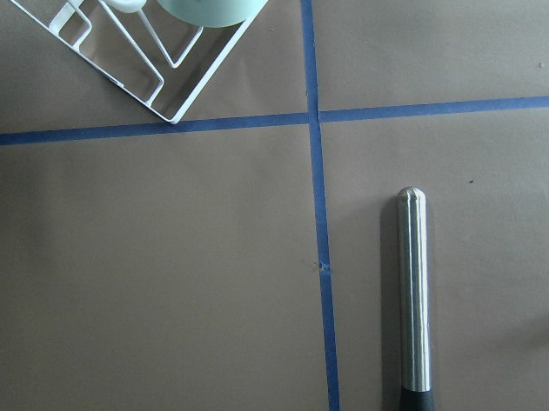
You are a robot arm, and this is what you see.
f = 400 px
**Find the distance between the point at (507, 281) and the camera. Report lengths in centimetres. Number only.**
36

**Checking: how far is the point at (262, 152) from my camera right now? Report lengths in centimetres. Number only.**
35

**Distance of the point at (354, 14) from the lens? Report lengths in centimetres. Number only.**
35

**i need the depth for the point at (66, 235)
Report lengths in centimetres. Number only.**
35

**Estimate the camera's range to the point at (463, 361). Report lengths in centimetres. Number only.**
36

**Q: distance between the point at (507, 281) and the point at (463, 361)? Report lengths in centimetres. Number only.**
8

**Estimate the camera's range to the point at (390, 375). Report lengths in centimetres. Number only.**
36

